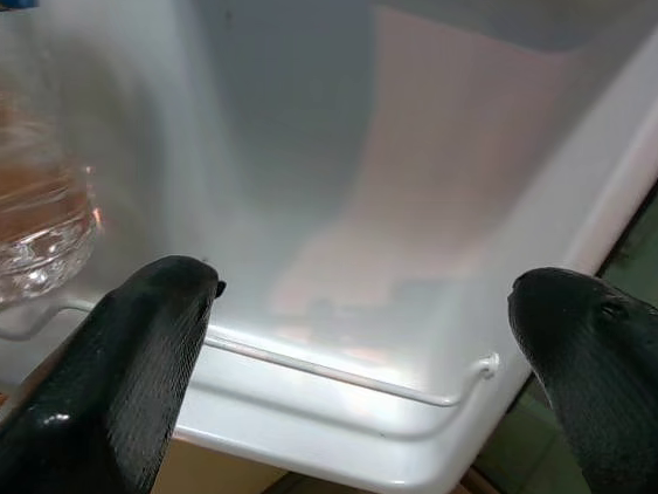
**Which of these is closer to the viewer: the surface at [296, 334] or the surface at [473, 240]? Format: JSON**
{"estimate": "surface at [473, 240]"}

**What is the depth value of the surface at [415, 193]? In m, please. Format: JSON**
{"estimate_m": 0.207}

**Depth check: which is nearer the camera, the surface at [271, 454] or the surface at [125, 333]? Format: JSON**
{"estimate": "surface at [125, 333]"}

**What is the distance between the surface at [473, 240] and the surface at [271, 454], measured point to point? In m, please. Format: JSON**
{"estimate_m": 0.126}

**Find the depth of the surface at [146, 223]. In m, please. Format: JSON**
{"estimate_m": 0.230}

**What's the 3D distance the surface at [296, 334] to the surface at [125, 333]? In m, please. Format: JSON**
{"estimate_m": 0.185}

